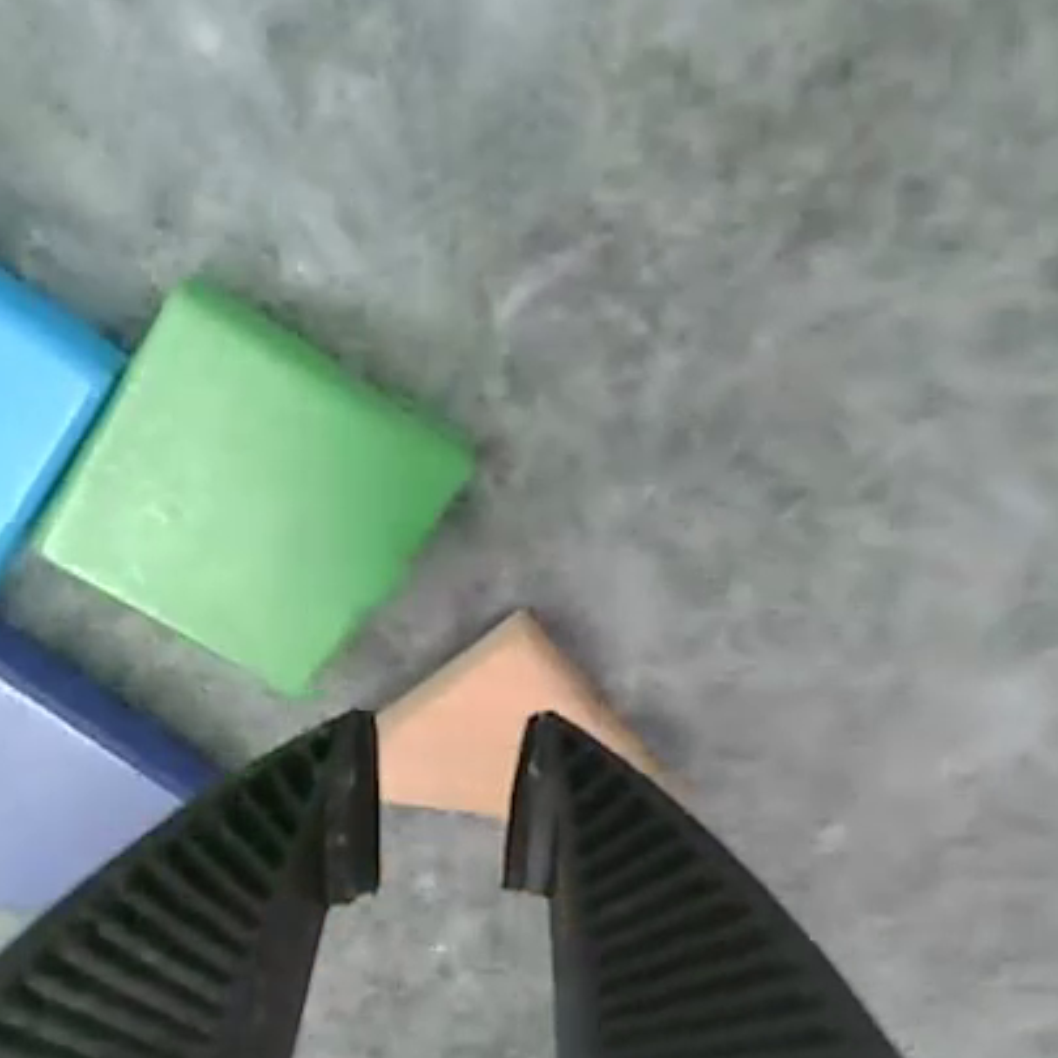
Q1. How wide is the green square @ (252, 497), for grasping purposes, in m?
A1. 0.036 m

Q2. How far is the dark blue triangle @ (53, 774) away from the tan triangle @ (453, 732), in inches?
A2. 1.9 in

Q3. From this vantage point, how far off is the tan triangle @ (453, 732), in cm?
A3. 14.1 cm

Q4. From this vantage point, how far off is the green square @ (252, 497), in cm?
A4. 12.8 cm

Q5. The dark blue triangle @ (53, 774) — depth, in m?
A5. 0.144 m

